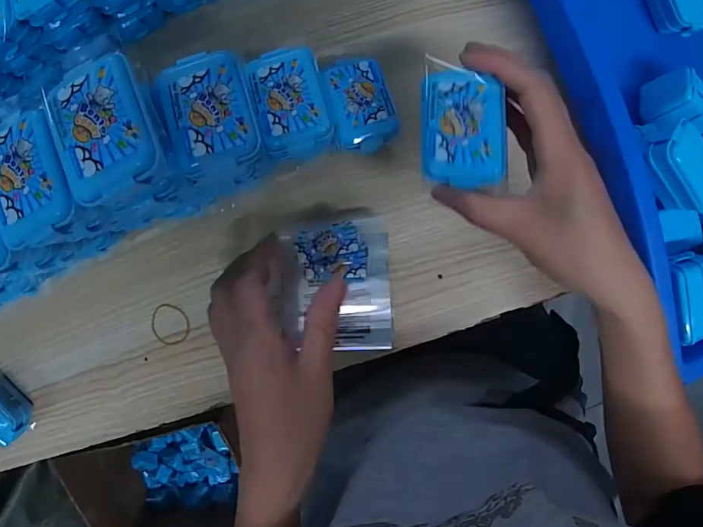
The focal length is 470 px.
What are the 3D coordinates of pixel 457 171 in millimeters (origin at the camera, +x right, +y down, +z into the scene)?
(51, -46, 223)

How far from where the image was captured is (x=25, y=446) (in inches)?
14.75

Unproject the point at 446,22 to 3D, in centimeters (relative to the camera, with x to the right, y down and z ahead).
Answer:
(6.9, -18.5, 31.8)

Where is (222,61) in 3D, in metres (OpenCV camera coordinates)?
(-0.060, -0.096, 0.202)

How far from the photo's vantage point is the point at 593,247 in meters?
0.207

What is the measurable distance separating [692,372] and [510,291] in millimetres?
155

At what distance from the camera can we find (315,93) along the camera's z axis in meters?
0.244

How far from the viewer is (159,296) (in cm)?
35.4

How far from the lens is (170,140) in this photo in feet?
0.653

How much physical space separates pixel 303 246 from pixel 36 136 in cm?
18.8

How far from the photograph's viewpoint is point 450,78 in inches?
8.54

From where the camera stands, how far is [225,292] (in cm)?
26.5

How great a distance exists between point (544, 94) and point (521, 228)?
0.219ft

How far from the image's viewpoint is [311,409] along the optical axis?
0.780 feet

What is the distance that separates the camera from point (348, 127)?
28.8 cm

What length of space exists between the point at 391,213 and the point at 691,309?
0.740 feet
